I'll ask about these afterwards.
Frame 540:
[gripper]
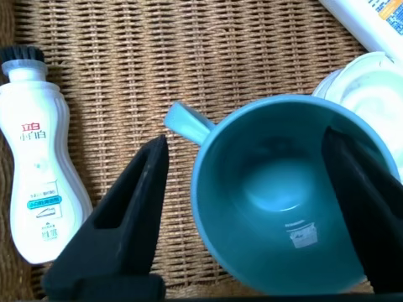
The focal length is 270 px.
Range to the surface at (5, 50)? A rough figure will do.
~0.21 m.

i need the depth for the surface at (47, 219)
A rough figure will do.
~0.19 m.

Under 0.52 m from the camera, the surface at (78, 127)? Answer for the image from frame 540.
Yes.

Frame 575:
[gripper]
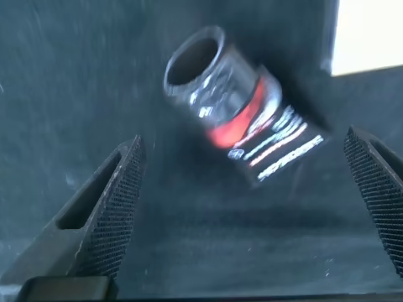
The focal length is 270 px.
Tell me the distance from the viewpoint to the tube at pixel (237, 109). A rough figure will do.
~0.14 m.

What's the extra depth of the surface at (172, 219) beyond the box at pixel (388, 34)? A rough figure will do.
~0.11 m.

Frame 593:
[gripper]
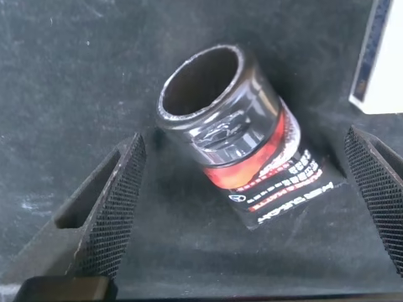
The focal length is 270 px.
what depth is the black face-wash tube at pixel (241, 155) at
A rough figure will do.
~0.11 m.

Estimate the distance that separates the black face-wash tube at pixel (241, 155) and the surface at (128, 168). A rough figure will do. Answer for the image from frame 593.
~0.04 m.

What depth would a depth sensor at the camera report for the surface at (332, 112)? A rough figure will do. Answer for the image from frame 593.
~0.15 m.

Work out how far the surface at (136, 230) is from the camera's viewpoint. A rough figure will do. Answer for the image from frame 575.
~0.26 m.

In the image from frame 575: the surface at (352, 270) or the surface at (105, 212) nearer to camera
The surface at (105, 212).

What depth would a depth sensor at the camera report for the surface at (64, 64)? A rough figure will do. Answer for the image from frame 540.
~0.23 m.

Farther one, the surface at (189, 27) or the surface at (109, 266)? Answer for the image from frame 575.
The surface at (189, 27).

